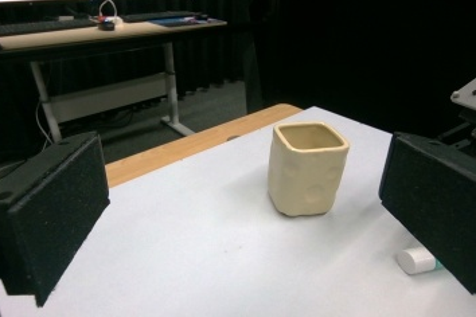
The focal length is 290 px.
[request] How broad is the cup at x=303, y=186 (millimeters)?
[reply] 99 millimeters
